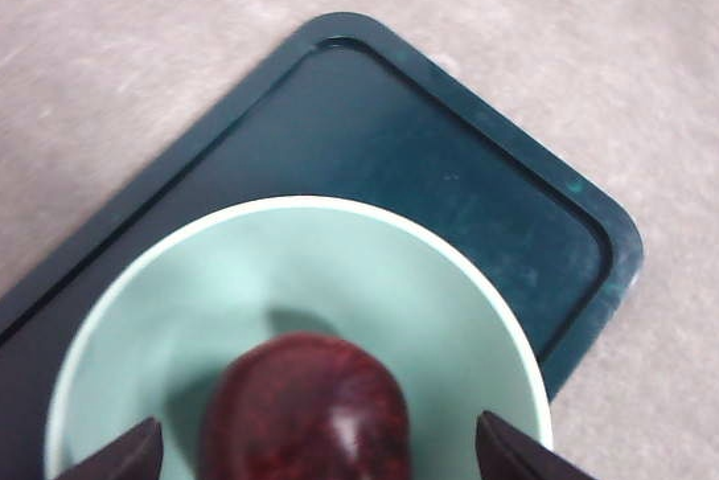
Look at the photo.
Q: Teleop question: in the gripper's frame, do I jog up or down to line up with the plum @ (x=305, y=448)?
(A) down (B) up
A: A
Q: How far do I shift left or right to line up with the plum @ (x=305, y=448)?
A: left: 0.005 m
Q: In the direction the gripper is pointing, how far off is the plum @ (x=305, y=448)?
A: 0.022 m
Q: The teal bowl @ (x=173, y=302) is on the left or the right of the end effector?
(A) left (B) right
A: A
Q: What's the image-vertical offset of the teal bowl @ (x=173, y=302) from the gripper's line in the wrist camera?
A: up: 0.006 m
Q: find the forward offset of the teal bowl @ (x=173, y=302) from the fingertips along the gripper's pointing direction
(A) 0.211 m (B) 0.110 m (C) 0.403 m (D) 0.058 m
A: D
